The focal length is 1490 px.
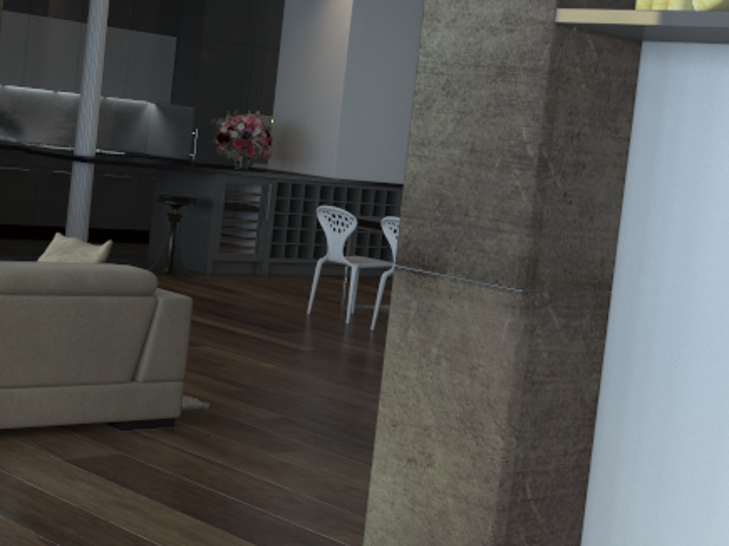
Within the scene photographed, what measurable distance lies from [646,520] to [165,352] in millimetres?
2803

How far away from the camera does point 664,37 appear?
4.11 metres

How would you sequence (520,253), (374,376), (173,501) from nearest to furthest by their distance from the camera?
(520,253) < (173,501) < (374,376)

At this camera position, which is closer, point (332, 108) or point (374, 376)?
point (374, 376)

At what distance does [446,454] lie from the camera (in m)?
4.29

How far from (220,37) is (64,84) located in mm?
1760

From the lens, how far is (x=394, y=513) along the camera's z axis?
4.44 m

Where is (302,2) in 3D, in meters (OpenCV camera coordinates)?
(-0.60, -2.62, 14.34)

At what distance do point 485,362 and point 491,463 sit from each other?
0.92 feet

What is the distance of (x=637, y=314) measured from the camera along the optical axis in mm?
4301

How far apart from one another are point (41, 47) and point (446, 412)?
11.3 metres

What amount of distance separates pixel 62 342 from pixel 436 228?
235cm

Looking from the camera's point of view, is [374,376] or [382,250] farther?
[382,250]

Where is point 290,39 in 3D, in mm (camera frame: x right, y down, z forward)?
(-719, -2283, 14459)

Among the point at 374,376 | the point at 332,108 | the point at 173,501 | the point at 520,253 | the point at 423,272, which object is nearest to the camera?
the point at 520,253

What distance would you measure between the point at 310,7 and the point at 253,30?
1.81 meters

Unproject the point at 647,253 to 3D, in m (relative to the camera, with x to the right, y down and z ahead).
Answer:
(0.82, -0.06, 4.28)

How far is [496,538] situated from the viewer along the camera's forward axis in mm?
4168

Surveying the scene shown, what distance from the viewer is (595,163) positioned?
4234mm

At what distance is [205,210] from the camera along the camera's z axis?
519 inches

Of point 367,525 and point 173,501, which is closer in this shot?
point 367,525

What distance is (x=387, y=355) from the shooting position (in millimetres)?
4470

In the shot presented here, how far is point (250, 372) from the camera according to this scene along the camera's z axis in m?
8.27
